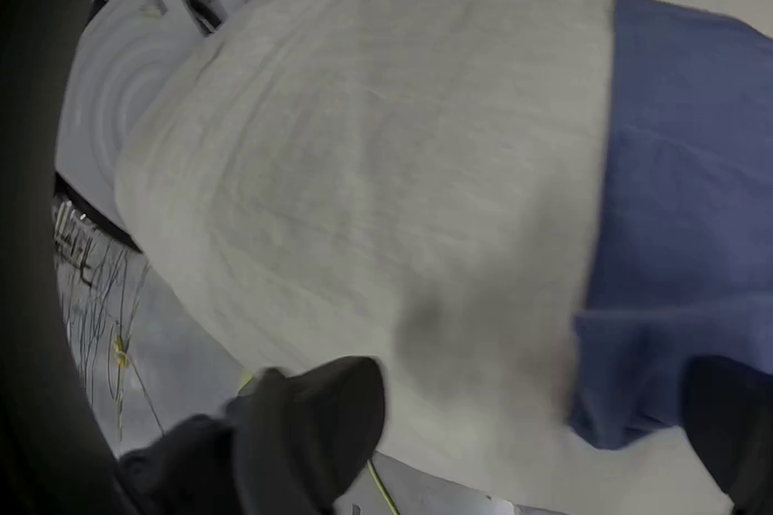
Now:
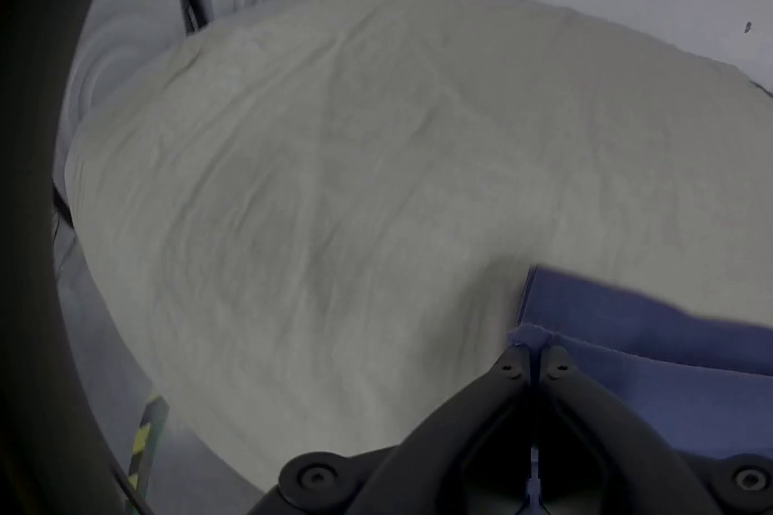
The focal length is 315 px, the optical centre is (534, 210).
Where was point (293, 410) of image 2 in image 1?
[354, 307]
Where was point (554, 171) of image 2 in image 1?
[610, 30]
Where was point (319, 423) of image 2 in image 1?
[384, 314]
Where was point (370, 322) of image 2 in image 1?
[435, 191]
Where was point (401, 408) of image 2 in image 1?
[479, 276]
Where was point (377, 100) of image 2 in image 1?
[411, 9]
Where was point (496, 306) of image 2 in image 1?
[575, 152]
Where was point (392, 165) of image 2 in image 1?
[439, 51]
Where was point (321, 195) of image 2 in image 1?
[369, 94]
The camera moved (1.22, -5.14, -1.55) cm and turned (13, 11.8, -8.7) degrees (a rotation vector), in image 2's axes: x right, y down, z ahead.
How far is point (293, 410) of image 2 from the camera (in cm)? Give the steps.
Same point in image 1: (354, 307)
Lens distortion: too large to triangulate
Depth by eye ~ 11.5 cm
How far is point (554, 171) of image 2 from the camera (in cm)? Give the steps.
Same point in image 1: (610, 30)
Lens distortion: too large to triangulate
Depth by eye ~ 28.5 cm
